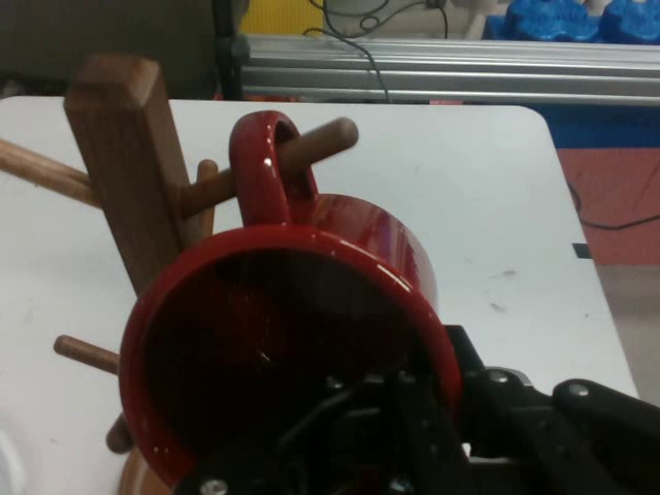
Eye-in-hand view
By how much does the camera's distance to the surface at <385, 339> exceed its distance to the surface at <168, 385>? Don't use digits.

Twenty-nine millimetres

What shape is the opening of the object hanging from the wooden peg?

Round

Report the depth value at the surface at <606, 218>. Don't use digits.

One thousand one hundred ninety-five millimetres

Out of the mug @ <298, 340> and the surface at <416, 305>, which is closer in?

The surface at <416, 305>

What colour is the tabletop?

White

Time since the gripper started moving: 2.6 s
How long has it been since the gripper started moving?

It has been 2.6 seconds since the gripper started moving.

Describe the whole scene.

A red mug hangs by its handle from a peg of a wooden stand on a white table, with its open rim facing the camera. Black gripper parts reach in at the bottom of the view. Behind the table are metal rails, dark cables and some blue objects.

